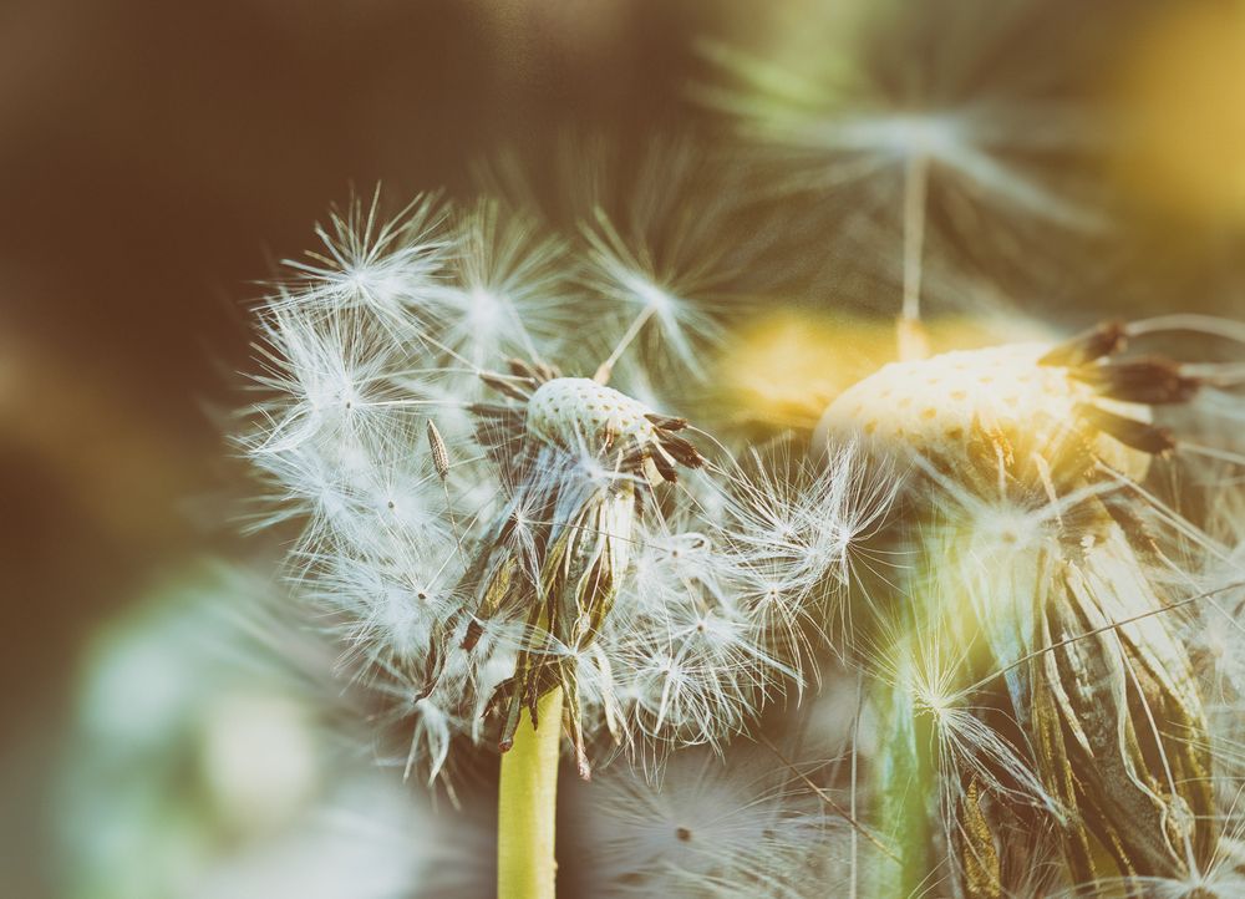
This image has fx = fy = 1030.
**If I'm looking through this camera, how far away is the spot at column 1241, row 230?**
3 inches

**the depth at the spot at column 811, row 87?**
3 inches

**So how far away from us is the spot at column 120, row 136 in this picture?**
3 inches

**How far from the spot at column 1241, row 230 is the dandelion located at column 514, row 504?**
2 inches

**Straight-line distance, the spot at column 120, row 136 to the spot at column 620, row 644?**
2 inches

